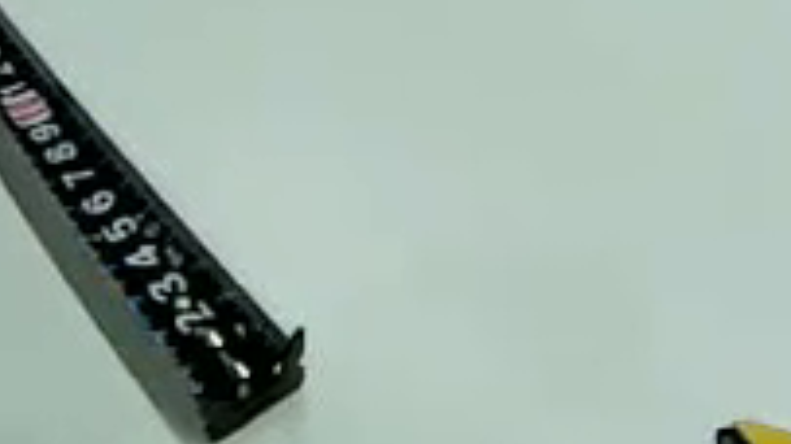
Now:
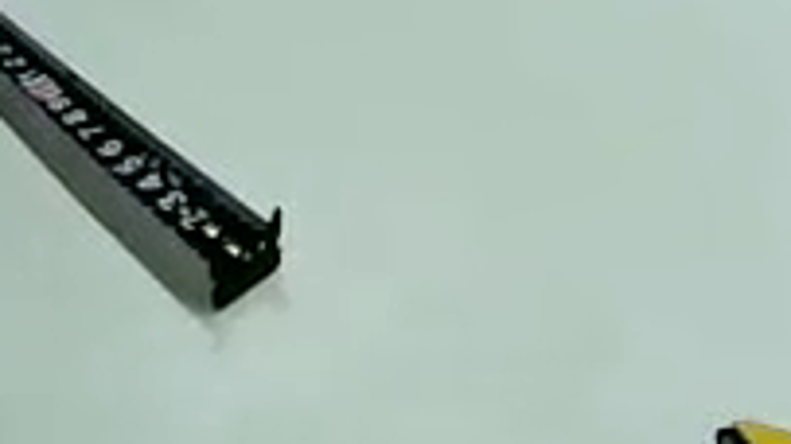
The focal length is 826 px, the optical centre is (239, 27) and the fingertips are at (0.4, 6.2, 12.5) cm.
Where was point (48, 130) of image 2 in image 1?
[11, 140]
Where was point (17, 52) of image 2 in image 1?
out of view
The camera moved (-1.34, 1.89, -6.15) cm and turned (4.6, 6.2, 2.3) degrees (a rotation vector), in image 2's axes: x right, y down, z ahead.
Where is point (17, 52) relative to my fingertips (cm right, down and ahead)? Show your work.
Same point in image 1: out of view, so can't triangulate
Estimated depth ~ 29.0 cm
Right of the camera ~ -8.0 cm
Down from the camera ~ 0.9 cm
Offset = (right, down, depth) - fingertips = (-8.0, 0.9, 29.0) - (0.4, 6.2, 12.5) = (-8.4, -5.3, 16.5) cm
If I closed now, would that point be between the fingertips? no
